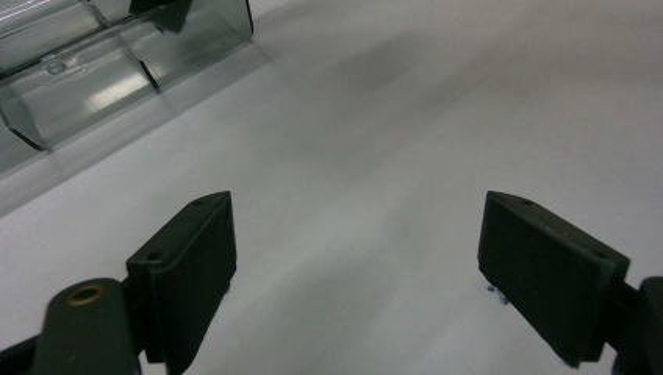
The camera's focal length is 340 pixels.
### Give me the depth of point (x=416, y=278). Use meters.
0.136 meters

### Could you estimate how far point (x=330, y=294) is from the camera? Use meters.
0.133 meters

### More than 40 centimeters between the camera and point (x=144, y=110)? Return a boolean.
false

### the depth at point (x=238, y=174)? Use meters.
0.159 meters

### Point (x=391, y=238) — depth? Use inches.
5.7 inches

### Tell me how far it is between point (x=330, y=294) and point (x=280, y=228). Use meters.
0.035 meters

